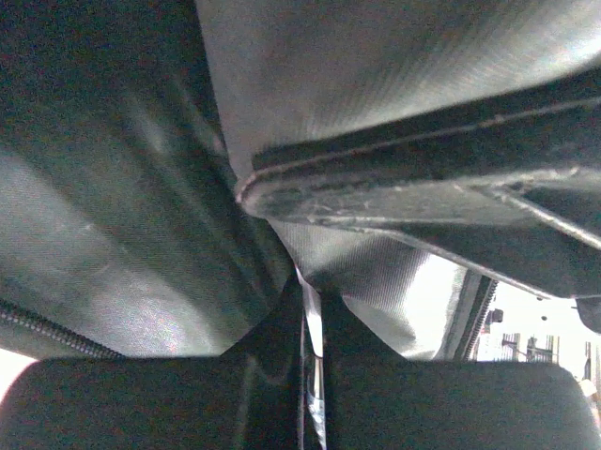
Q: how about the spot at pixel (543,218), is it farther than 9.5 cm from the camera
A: No.
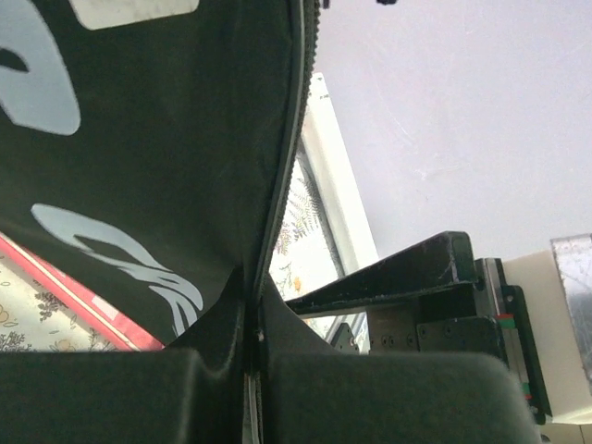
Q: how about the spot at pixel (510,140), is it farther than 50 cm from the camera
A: Yes.
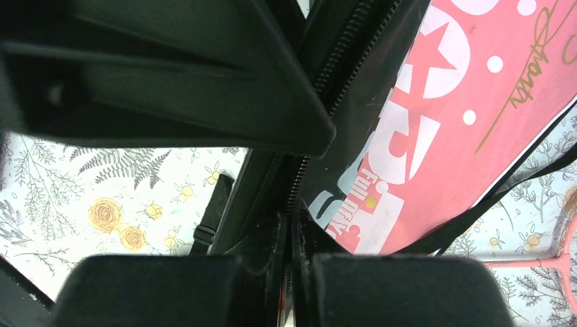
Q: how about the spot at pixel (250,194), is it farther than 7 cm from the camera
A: Yes.
